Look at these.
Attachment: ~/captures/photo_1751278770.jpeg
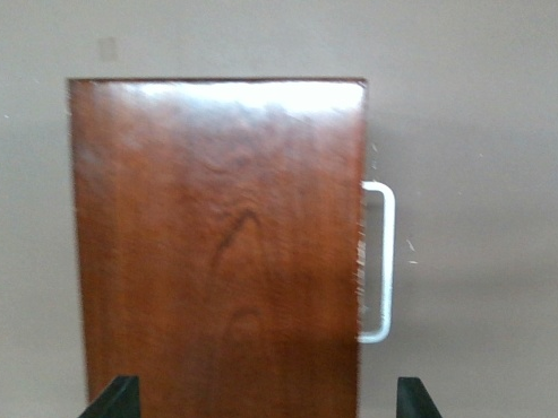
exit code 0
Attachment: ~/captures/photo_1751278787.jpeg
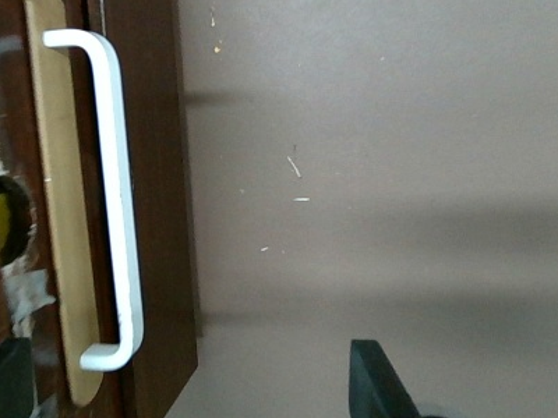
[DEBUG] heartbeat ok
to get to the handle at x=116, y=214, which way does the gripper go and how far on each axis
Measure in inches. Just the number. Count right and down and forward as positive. [-1.6, -1.0, 3.3]
